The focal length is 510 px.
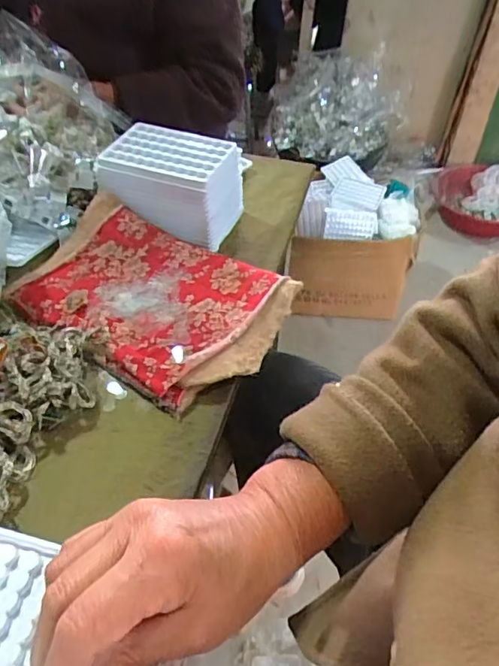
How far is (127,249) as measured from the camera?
0.511m

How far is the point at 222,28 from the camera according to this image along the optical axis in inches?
31.59

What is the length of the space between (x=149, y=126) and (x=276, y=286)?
23.3 centimetres

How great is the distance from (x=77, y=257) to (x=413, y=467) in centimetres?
37.0

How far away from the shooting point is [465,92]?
1579 mm

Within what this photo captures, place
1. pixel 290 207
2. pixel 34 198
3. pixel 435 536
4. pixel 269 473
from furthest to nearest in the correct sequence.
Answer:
pixel 290 207
pixel 34 198
pixel 269 473
pixel 435 536

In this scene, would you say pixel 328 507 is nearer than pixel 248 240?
Yes

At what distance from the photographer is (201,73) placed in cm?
82.3

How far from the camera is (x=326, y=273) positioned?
1.352m

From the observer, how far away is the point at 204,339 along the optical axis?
17.63 inches

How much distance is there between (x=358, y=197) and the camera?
136.2 cm

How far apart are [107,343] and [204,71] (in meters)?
0.577

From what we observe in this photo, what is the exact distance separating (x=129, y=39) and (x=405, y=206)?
825 mm

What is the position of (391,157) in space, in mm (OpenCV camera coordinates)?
(519, -642, 1885)

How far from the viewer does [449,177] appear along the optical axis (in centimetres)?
188.1

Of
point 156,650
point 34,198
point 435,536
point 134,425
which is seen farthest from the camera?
point 34,198

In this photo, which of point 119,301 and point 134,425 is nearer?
point 134,425

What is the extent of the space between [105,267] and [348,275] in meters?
0.960

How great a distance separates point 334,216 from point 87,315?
0.946m

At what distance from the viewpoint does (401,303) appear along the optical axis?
146.5cm

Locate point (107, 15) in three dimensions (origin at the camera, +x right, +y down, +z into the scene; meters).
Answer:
(-0.217, -0.484, 0.786)

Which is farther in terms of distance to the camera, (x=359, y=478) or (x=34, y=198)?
(x=34, y=198)

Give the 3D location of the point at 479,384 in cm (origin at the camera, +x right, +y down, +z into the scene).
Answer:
(13.4, 3.0, 30.0)
